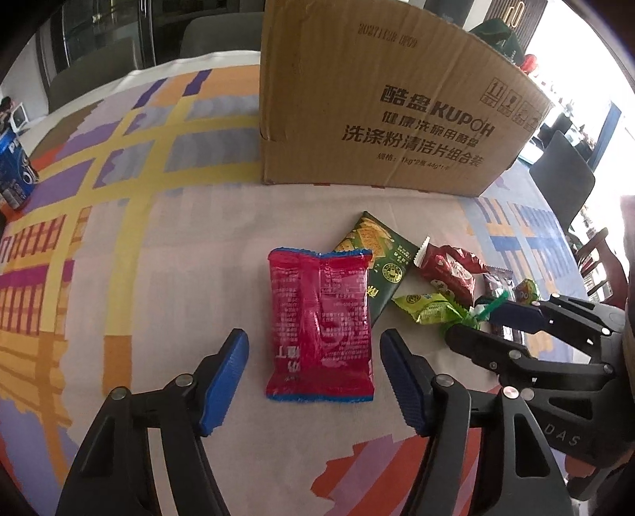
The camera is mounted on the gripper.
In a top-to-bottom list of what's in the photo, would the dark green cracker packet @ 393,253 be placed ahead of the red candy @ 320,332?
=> Yes
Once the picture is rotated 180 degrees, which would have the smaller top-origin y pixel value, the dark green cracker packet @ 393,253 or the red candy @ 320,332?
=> The red candy
